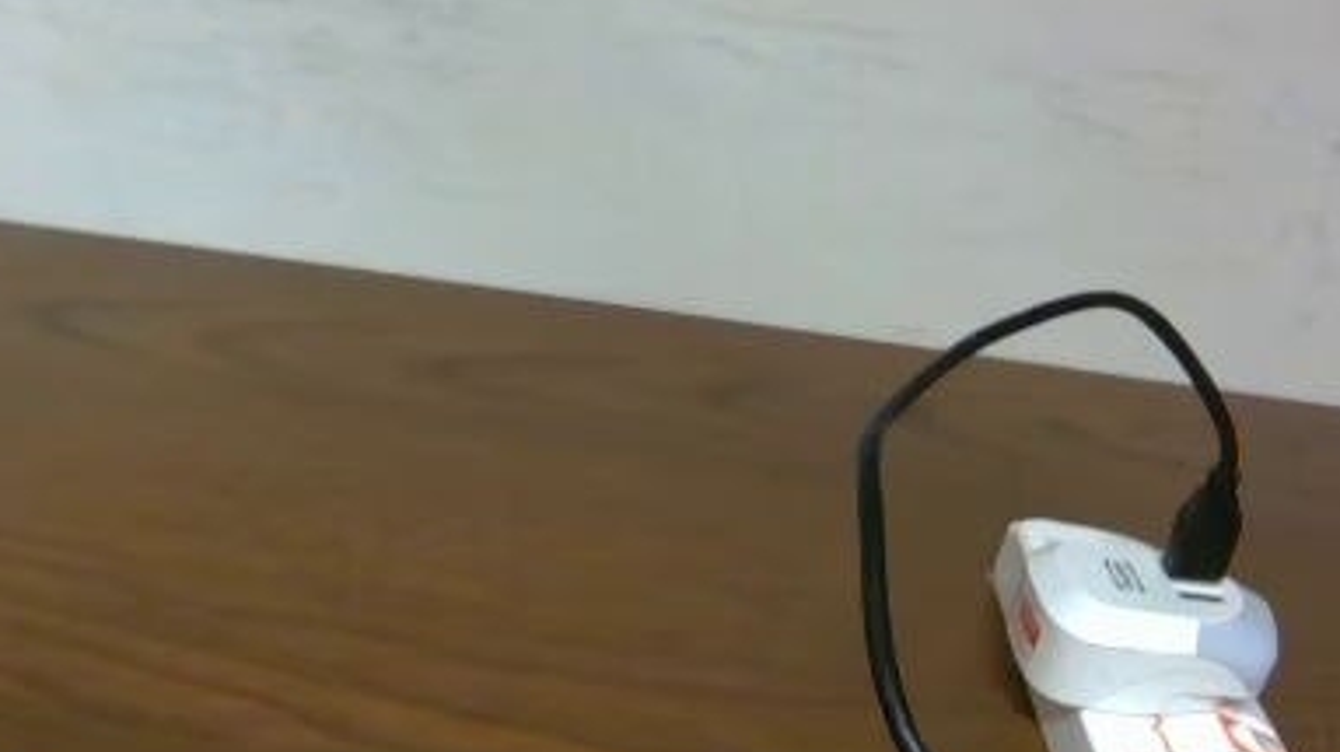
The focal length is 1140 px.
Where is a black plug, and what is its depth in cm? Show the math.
Pixel: (1208, 522)
Opposite edges: (1190, 577), (1229, 468)
Apparent size = sqrt((1229 - 1190)^2 + (577 - 468)^2) = 116 px
Physical size ≈ 3.4 cm
Depth = focal length * physical size / apparent size = 1140 * 3.4 / 116 = 33.4 cm
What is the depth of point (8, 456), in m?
0.444
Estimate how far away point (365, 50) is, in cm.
57.5
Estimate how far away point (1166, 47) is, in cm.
52.8
